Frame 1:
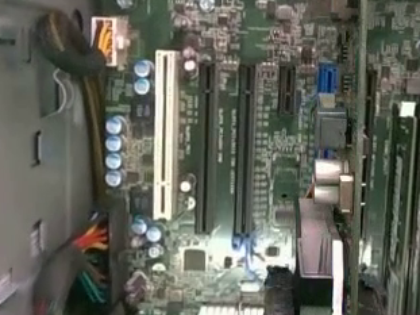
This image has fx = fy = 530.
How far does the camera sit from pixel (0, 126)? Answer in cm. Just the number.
20.6
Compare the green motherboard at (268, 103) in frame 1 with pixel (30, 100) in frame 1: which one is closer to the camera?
pixel (30, 100) in frame 1
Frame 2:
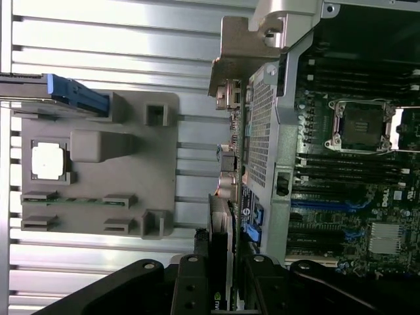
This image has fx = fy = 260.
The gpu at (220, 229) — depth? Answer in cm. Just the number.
13.6
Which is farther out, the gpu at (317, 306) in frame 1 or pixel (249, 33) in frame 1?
pixel (249, 33) in frame 1
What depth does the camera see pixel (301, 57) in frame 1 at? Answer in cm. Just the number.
26.9
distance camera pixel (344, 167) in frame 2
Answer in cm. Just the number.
36.5
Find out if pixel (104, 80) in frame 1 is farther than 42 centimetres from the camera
No
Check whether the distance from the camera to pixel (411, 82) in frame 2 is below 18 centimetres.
No
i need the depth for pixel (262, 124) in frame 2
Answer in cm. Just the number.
26.3
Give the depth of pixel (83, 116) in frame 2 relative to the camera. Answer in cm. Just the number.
32.6
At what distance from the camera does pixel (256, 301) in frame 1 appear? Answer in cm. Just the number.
29.4
